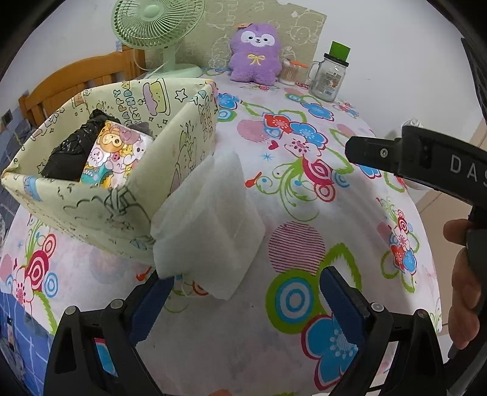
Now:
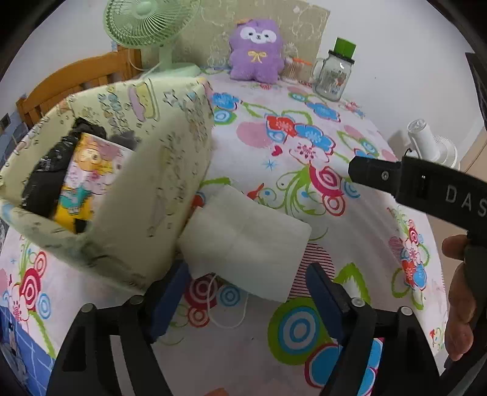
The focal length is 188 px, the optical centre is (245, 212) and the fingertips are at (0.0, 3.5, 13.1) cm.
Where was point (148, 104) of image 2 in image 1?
[161, 100]
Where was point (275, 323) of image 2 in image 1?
[273, 292]
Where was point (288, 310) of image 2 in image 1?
[284, 280]
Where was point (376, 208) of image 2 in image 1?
[365, 197]
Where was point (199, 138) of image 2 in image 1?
[206, 130]
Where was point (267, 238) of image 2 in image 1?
[264, 218]
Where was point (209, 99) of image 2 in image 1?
[215, 97]
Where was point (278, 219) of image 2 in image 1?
[274, 203]
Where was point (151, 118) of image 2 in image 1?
[163, 113]
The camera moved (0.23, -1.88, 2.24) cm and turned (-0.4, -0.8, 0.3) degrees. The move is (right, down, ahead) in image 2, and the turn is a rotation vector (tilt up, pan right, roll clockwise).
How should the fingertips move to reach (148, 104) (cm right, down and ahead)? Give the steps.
Match in image 1: (161, 100)
Lens distortion: too large to triangulate
Depth: about 13.7 cm
Right of the camera: about -9.1 cm
Down from the camera: about -10.1 cm
From the fingertips = (right, down, depth) - fingertips = (-9.1, -10.1, 13.7) - (0.0, 3.5, 13.1) = (-9.1, -13.6, 0.6) cm
Is that point where the fingertips would close? no
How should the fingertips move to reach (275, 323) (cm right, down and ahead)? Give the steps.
Match in image 1: (273, 292)
Lens distortion: too large to triangulate
Depth: about 12.3 cm
Right of the camera: about 2.3 cm
Down from the camera: about 8.4 cm
From the fingertips = (right, down, depth) - fingertips = (2.3, 8.4, 12.3) - (0.0, 3.5, 13.1) = (2.3, 4.9, -0.8) cm
Is that point where the fingertips would close? no
